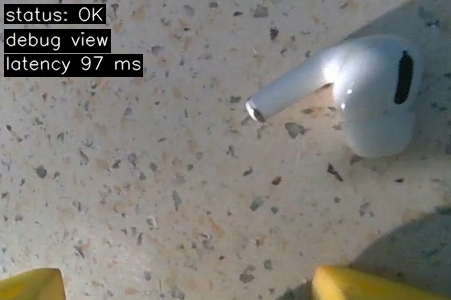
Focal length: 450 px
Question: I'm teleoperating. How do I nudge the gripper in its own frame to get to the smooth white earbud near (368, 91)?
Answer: right by 31mm, up by 44mm and forward by 3mm

